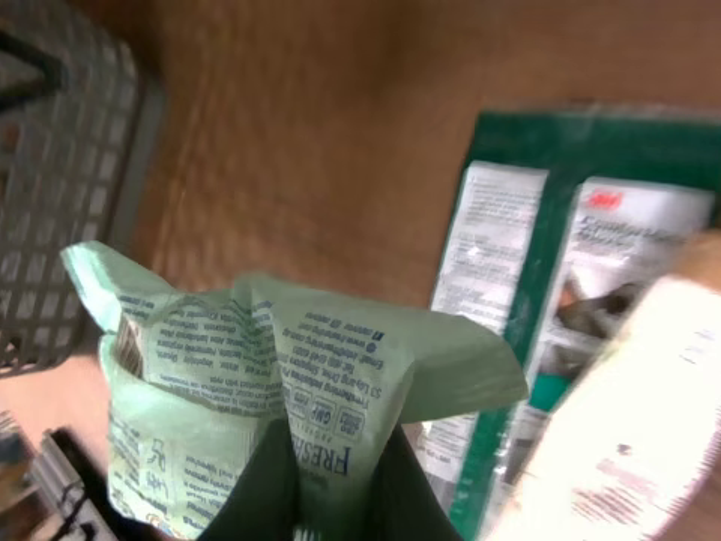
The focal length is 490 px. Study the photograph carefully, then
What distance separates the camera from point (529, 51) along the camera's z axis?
0.326m

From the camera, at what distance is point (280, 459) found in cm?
7.4

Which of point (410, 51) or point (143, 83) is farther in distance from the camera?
point (143, 83)

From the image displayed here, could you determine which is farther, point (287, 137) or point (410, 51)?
point (287, 137)

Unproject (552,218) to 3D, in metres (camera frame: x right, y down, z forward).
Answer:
(0.112, -0.031, 0.294)

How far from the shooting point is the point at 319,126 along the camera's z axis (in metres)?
0.406

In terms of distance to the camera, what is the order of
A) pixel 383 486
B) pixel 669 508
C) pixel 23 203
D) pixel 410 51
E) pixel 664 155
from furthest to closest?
pixel 23 203 > pixel 410 51 > pixel 664 155 > pixel 669 508 > pixel 383 486

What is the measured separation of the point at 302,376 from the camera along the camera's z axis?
0.276 ft

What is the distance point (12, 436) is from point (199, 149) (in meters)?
0.463

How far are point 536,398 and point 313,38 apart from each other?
33.7 cm

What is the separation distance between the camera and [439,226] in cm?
34.5

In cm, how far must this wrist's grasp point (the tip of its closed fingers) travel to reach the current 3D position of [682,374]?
20.7

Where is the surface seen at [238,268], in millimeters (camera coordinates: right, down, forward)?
(-111, -2, 435)

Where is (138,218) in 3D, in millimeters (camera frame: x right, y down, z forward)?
(-242, -57, 515)

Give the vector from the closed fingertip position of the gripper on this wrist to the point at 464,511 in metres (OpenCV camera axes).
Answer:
(0.070, 0.112, 0.206)

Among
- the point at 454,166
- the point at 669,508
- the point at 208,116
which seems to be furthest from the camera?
the point at 208,116

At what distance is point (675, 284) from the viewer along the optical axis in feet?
0.780

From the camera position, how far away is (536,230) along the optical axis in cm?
29.7

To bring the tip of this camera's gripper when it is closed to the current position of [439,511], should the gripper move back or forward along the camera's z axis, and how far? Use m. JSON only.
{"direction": "back", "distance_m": 0.033}

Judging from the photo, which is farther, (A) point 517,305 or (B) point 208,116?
(B) point 208,116

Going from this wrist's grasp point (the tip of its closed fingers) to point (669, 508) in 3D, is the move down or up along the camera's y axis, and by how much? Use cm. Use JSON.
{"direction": "down", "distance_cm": 7.8}

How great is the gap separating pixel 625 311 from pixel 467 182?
12.1 cm

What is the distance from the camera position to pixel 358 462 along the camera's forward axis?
0.078m

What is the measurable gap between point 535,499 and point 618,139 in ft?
0.668

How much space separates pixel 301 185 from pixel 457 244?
15.3cm

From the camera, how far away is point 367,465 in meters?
0.078

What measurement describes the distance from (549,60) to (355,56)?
15.2 centimetres
